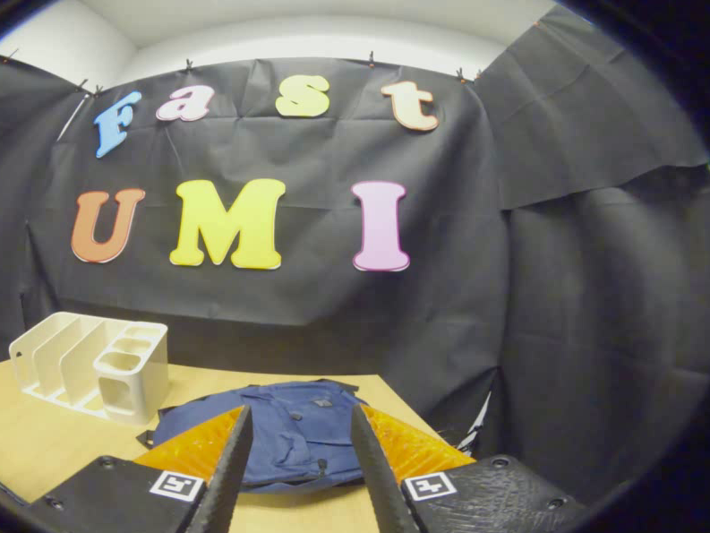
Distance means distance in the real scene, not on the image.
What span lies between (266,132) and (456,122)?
0.666m

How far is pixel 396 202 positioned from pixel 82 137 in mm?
1352

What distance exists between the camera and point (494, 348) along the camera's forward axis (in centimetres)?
84.2

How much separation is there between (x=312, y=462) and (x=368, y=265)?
626mm

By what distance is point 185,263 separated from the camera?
77.2 centimetres

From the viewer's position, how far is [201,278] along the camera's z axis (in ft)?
2.533

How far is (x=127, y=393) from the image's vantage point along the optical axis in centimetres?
35.2

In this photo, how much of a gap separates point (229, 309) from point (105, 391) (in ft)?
1.508

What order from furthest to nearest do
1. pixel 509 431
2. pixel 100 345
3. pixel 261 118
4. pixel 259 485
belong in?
pixel 261 118, pixel 509 431, pixel 100 345, pixel 259 485

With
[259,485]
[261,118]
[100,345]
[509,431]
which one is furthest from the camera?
[261,118]

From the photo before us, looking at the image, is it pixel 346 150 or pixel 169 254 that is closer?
pixel 169 254

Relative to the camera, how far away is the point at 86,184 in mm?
737

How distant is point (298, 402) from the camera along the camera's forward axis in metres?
0.396

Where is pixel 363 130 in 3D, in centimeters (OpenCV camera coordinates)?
(5.2, -52.5, 90.9)

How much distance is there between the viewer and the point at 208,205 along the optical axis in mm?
807

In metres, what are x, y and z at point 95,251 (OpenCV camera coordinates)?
(-0.872, -0.095, 0.718)

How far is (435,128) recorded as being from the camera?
923mm

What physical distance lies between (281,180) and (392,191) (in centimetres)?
33.6

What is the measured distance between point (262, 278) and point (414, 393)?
634mm

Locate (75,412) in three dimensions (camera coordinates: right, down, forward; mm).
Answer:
(-542, 319, 304)

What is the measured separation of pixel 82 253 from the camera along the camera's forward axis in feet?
2.308

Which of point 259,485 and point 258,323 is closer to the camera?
point 259,485

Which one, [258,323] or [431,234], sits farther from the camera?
[431,234]
